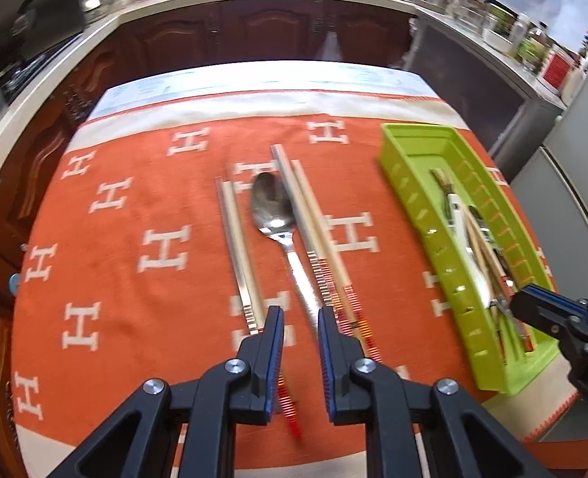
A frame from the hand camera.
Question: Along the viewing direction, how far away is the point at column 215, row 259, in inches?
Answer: Approximately 9.1 inches.

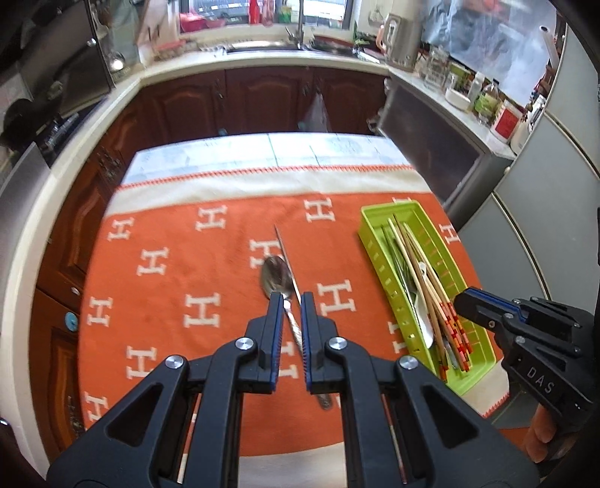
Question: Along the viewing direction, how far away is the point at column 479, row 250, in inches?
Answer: Approximately 23.3 inches.

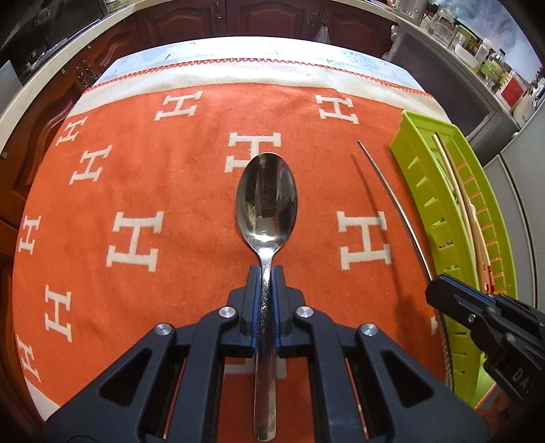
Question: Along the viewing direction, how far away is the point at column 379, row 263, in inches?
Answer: Approximately 5.5 inches.

